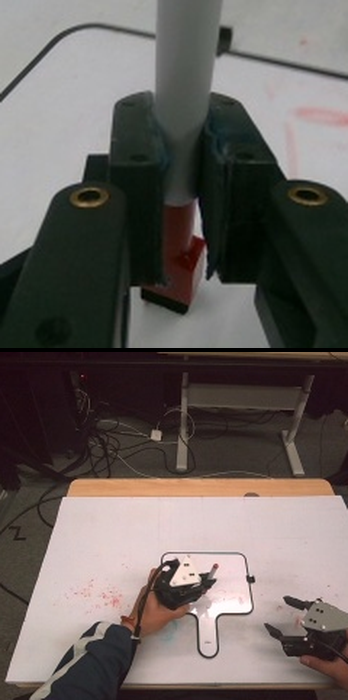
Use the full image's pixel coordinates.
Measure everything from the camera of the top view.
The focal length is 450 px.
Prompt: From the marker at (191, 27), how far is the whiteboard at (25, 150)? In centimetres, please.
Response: The distance is about 11.1 centimetres.

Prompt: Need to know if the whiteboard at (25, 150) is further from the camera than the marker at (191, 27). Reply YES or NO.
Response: YES

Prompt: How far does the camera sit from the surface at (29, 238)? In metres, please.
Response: Somewhere near 0.148 metres.

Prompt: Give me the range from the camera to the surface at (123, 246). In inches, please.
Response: I'd say 2.7 inches.

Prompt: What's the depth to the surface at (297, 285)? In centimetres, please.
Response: It's about 6.9 centimetres away.

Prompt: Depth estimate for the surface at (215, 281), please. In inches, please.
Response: I'd say 5.3 inches.

